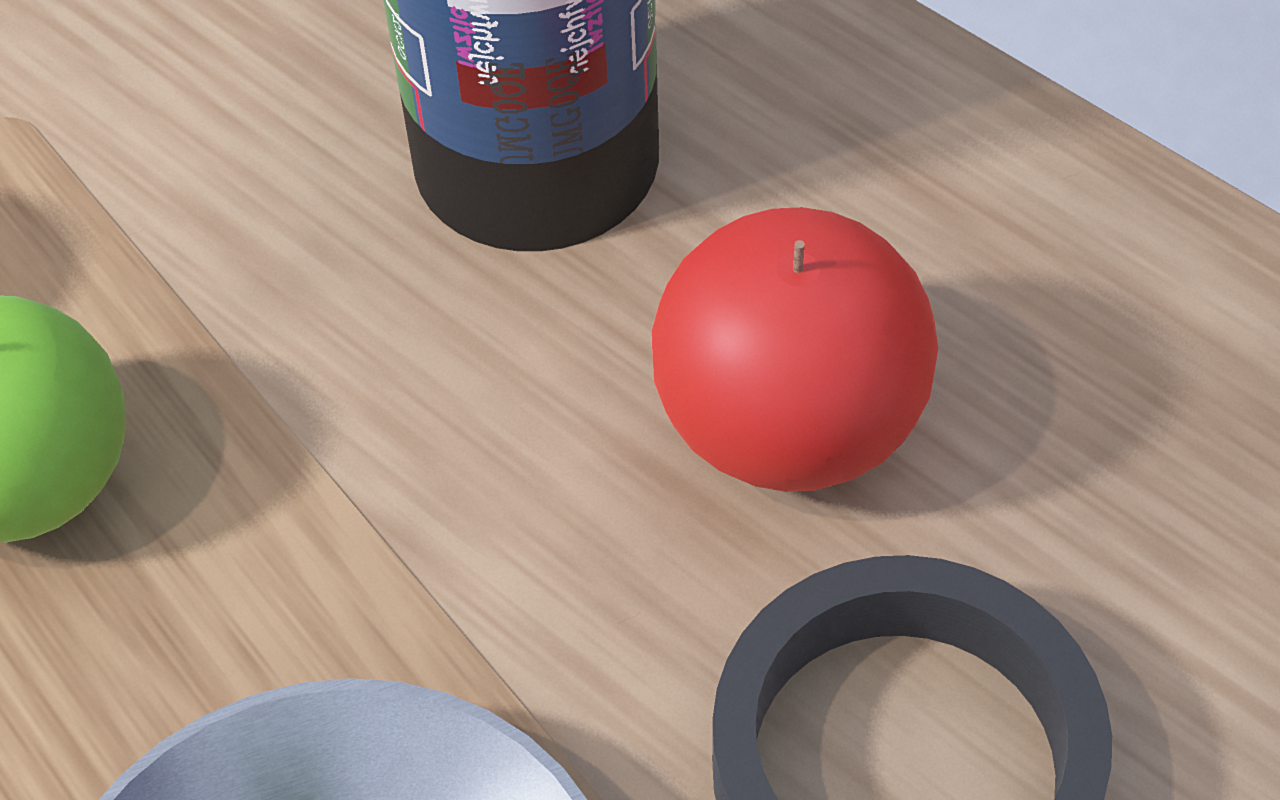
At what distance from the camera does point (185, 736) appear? Approx. 530 mm
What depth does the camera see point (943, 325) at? Approx. 625 mm
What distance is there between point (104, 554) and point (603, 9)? Approx. 200 mm
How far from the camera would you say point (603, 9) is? Approx. 573 mm
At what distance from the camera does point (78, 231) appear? Approx. 652 mm
